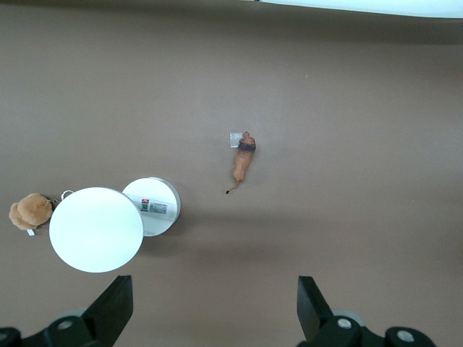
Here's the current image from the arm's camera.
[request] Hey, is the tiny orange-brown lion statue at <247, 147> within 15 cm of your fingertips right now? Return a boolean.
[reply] False
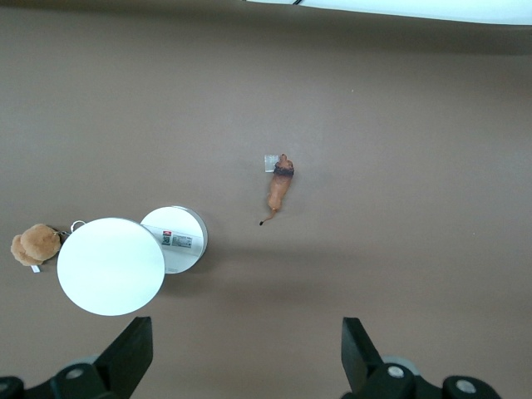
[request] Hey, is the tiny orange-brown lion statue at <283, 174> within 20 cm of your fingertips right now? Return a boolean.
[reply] False
